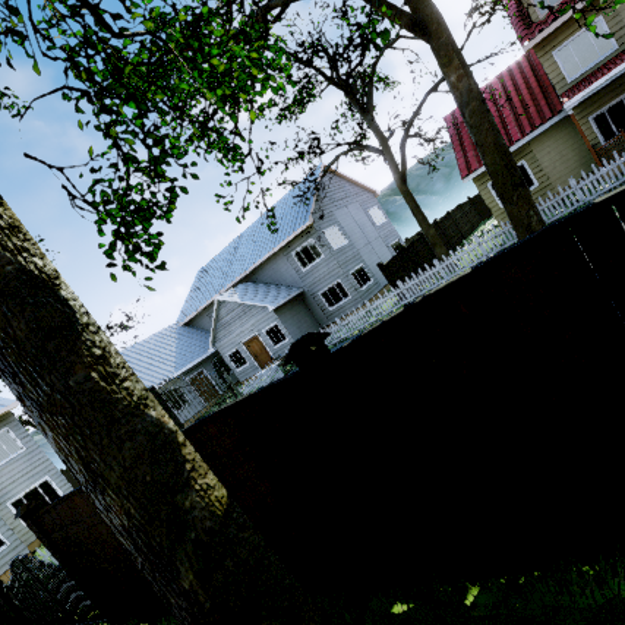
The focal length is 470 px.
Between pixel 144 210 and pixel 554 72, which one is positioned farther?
pixel 554 72

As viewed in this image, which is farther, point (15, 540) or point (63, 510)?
point (15, 540)

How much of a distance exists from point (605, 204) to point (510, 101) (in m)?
23.1

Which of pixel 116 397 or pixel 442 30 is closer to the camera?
pixel 116 397

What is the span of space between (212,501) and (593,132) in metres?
22.0

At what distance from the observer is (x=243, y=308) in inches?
1176

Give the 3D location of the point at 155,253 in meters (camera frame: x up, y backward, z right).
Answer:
(0.97, -8.45, -2.60)

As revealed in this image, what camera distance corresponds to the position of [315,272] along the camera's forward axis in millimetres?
29856

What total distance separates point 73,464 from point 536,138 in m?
23.1

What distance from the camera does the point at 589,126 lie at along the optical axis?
1862cm

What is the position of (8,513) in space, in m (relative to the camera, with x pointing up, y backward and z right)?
(-9.20, -22.83, -13.62)

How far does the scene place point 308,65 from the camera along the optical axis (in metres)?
22.4

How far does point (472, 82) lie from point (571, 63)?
7.81 metres

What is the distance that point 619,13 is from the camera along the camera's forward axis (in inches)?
667

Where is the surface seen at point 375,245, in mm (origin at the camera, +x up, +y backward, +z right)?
(4708, -33134, 4671)

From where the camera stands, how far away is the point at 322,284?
2989cm

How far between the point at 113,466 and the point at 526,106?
23879 millimetres

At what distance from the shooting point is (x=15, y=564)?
30.9 ft

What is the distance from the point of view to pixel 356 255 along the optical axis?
3071 centimetres

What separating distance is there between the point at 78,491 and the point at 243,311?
76.8 feet

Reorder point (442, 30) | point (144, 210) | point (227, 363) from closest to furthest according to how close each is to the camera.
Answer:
1. point (144, 210)
2. point (442, 30)
3. point (227, 363)

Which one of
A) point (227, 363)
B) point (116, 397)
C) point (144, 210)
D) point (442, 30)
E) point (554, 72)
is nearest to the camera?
point (116, 397)

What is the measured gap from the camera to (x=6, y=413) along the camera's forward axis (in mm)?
24659
